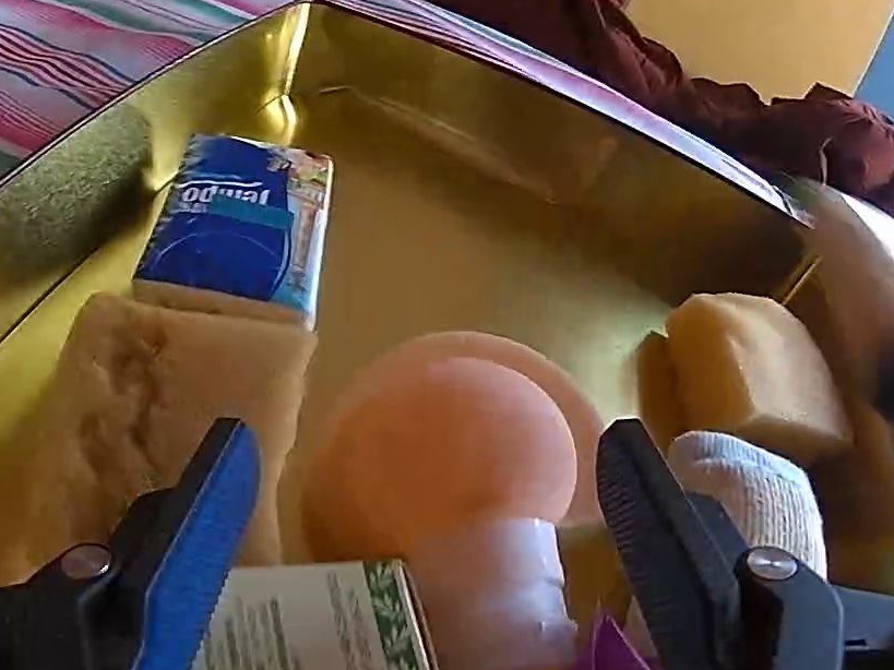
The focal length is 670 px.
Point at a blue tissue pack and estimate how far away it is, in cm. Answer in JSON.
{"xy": [234, 234], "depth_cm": 19.3}
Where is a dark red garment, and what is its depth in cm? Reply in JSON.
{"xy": [823, 143], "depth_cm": 59.3}
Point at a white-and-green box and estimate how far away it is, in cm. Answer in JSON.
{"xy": [311, 632], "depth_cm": 11.2}
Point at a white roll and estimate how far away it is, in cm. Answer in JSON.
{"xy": [751, 498], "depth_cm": 15.6}
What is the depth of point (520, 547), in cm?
13.3
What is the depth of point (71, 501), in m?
0.118
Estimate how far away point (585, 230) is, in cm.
30.6
